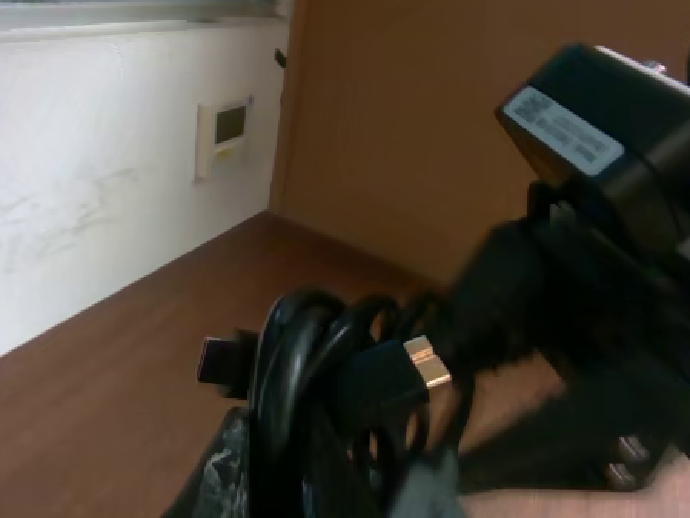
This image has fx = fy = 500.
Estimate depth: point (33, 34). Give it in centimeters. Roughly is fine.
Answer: 48 cm
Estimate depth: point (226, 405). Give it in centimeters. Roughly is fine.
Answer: 59 cm
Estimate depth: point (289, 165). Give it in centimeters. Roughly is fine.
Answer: 101 cm
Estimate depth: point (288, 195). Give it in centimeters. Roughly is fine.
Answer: 104 cm
